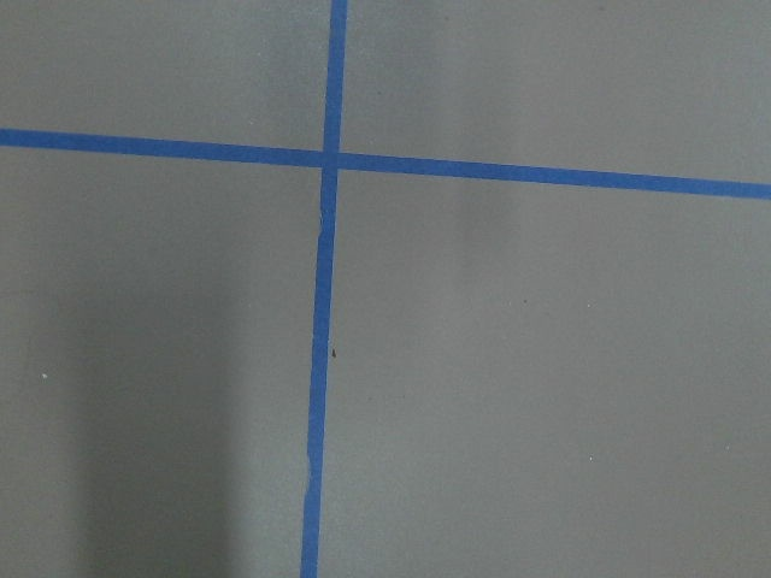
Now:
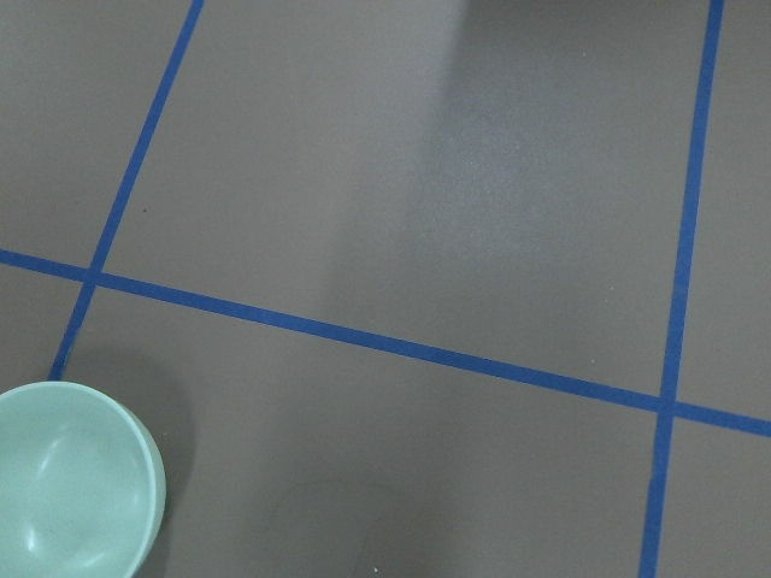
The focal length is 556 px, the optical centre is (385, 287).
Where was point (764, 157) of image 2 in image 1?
out of view
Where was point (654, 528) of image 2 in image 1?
[327, 280]
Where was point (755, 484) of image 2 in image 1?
[421, 223]
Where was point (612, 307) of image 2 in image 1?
[266, 61]
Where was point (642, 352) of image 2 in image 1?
[302, 106]
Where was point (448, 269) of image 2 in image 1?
[73, 37]
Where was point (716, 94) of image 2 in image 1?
out of view
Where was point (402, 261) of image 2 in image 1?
[15, 34]
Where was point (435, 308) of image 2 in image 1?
[64, 86]
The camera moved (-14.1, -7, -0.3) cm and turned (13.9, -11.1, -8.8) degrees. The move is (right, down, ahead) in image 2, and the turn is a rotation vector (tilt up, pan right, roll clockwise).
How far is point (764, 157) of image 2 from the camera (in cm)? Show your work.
Same point in image 1: out of view, so can't triangulate
Estimated depth ≈ 39.2 cm
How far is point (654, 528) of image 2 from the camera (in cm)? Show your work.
Same point in image 1: (327, 280)
Lens distortion: small
With the camera's turn undone = (327, 280) rotated by (-13.9, 11.1, 8.8) degrees = (426, 416)
Disparity in x = 426 - 654 = -228 px
Pixels from centre = 426 - 385 = 41 px
Depth = (focal length * move right - pixels from centre * move ahead) / disparity = (556 * (-14.1) - 41 * (-0.3)) / (-228) = (-7839.6 - (-12.3)) / (-228) = -7827.3 / (-228) = 34.3 cm
